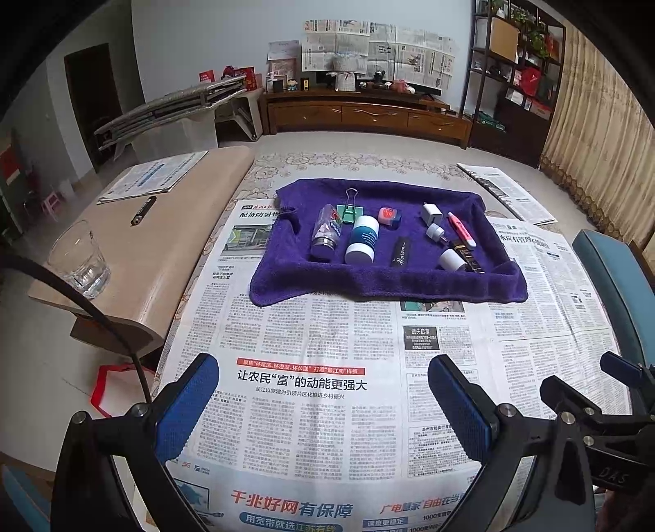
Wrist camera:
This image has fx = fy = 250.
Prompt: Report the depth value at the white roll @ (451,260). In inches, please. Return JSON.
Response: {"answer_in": 11.8}

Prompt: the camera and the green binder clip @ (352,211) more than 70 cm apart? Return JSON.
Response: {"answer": false}

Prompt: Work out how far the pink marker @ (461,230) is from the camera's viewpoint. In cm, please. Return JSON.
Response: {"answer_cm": 35.7}

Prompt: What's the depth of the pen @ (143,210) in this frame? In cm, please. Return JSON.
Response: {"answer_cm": 35.0}

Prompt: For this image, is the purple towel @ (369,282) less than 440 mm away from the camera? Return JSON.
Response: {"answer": true}

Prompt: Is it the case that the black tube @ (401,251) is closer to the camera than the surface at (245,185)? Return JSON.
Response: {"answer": true}

